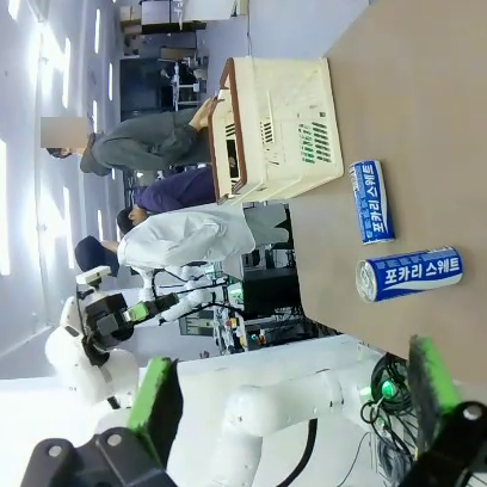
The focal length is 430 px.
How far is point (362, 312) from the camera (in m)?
0.83
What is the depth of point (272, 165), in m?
0.78
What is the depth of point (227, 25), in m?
5.60
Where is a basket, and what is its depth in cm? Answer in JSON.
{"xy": [272, 130], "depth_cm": 78.6}
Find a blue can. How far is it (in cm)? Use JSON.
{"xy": [395, 276], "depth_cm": 49.6}
